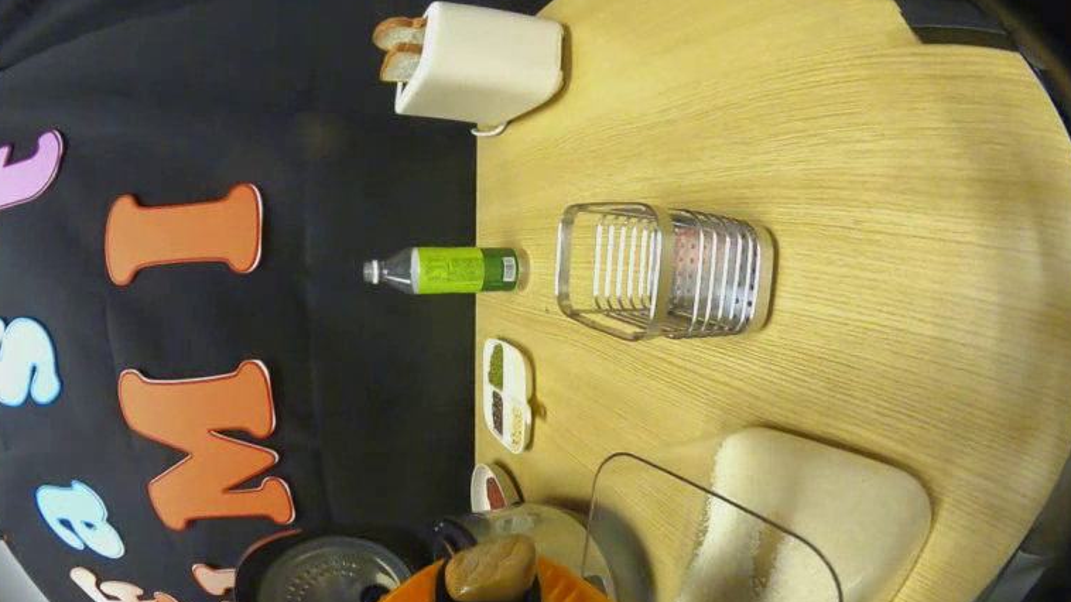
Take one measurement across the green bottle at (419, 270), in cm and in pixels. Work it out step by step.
Physical span ≈ 18.2 cm
Endpoints: (363, 270), (522, 270)
Span in pixels = 522 − 363 = 159 px
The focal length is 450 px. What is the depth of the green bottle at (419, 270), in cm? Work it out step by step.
Distance from the camera = focal length × physical span ÷ span in pixels = 450 × 18.2 ÷ 159 = 51.5 cm
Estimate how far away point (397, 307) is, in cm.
74.5
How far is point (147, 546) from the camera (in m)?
0.68
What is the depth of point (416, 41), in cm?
32.8
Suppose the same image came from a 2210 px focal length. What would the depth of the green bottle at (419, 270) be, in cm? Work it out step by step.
Distance from the camera = focal length × physical span ÷ span in pixels = 2210 × 18.2 ÷ 159 = 253.0 cm
